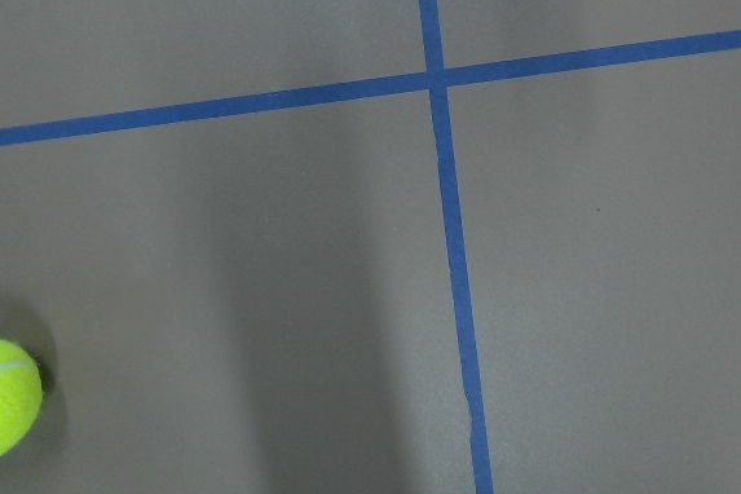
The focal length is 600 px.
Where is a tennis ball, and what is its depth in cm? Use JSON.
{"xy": [21, 389], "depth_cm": 32.1}
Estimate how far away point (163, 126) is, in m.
0.349
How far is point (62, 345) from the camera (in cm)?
35.7
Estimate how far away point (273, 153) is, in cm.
34.6
